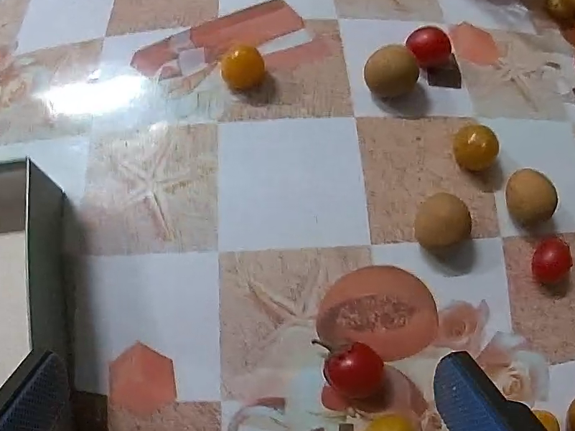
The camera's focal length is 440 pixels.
> Does the red cherry tomato at (552, 261) lie within pixel columns width / 2 to width?
Yes.
> Which way could the yellow cherry tomato at (241, 67) slide in the image and risk hitting the red cherry tomato at (552, 261), left or right?
Right.
